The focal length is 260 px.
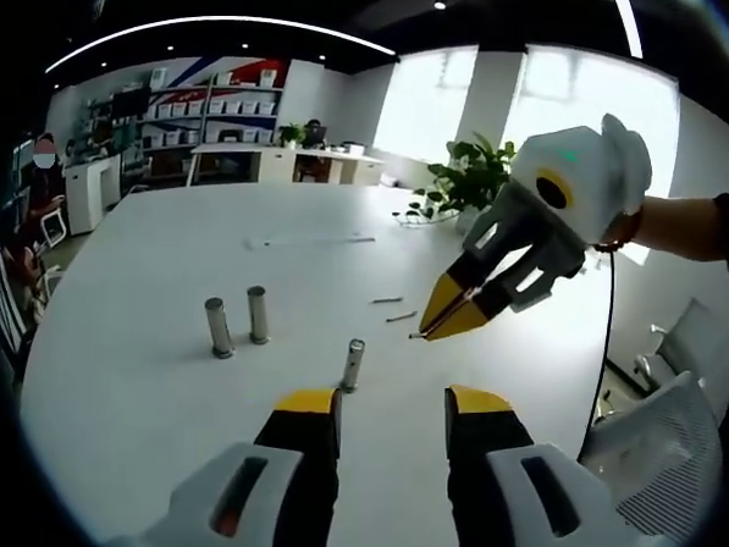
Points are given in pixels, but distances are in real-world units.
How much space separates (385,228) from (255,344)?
0.510 m

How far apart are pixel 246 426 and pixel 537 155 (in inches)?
11.33

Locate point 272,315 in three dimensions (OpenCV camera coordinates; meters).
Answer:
(-0.119, 0.054, 0.317)

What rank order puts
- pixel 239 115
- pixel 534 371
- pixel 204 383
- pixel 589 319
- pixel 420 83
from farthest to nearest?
pixel 239 115, pixel 420 83, pixel 589 319, pixel 534 371, pixel 204 383

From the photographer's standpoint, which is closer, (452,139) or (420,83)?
(452,139)

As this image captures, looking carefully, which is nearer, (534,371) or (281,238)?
(534,371)

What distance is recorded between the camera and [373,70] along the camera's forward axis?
3890mm

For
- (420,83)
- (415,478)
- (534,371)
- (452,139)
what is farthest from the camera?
(420,83)

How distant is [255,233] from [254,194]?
0.350 meters

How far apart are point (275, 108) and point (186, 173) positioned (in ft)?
6.833

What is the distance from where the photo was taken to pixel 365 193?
3.557 feet

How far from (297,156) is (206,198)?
296.5cm

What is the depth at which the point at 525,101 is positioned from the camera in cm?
185.5

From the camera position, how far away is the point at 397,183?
12.151 feet

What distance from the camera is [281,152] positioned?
2.504 metres

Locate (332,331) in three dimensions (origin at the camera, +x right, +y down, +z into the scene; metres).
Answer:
(-0.040, 0.072, 0.316)

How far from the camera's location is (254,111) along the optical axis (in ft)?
12.641

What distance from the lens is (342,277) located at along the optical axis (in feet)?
1.417

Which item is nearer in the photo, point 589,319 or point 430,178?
point 589,319

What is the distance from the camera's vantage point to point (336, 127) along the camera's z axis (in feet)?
16.247

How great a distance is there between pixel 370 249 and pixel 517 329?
33.9 cm

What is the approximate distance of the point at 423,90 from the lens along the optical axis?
10.070ft

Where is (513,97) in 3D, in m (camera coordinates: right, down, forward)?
(1.526, -1.899, 1.921)
